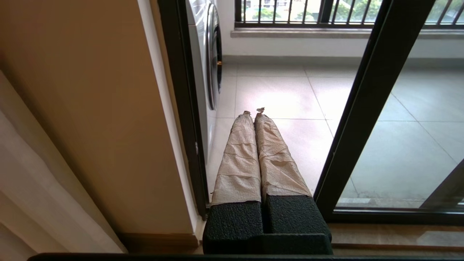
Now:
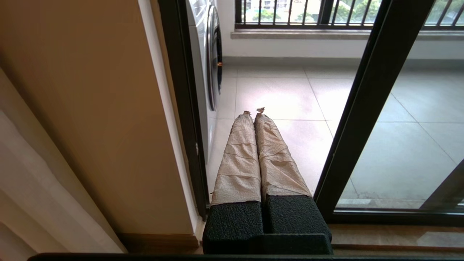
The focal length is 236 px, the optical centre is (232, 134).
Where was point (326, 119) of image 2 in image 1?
[326, 118]
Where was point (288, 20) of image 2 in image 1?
[288, 18]
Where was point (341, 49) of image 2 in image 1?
[341, 47]
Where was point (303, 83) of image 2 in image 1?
[303, 82]
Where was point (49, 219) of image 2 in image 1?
[48, 219]
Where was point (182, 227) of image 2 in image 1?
[182, 226]
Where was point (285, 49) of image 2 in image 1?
[285, 48]
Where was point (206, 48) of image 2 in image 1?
[206, 47]
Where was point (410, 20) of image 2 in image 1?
[411, 18]
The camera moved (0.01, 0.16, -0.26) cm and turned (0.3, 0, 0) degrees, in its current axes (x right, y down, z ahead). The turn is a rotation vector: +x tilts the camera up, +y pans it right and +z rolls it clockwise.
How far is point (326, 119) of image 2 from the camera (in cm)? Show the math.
Same point in image 1: (326, 118)
Lens distortion: small
With the camera's turn undone = (326, 118) rotated by (-0.3, 0, 0) degrees = (326, 119)
Shift in x = 326 - 326 = 0 px, too small to triangulate
Estimated depth: about 162.8 cm
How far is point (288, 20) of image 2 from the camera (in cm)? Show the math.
Same point in image 1: (288, 18)
Lens distortion: small
With the camera's turn undone = (288, 18) rotated by (-0.3, 0, 0) degrees = (288, 20)
Shift in x = 288 - 288 = 0 px, too small to triangulate
Estimated depth: about 235.4 cm
